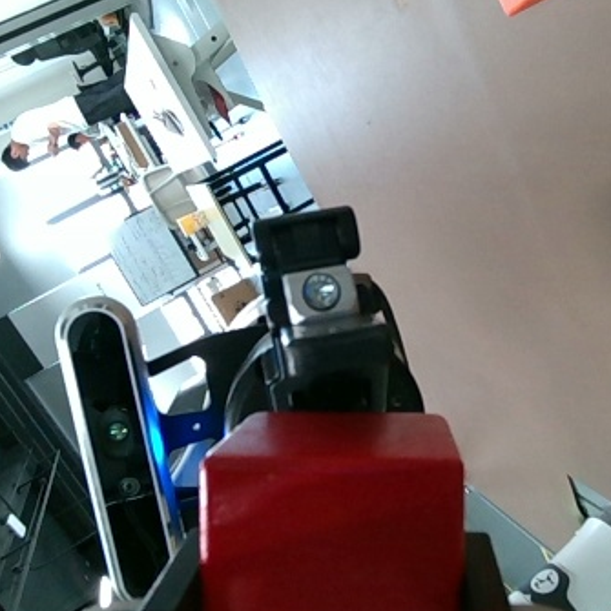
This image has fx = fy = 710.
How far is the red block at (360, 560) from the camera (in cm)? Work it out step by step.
Actual size ≈ 5.0 cm
Edge pixels: (203, 560), (462, 560)
Apparent size = 462 - 203 = 259 px
Depth = focal length × actual size / apparent size = 710 × 5.0 / 259 = 13.7 cm
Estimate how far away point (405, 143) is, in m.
0.858
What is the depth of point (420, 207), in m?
0.928
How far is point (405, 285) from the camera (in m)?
1.169
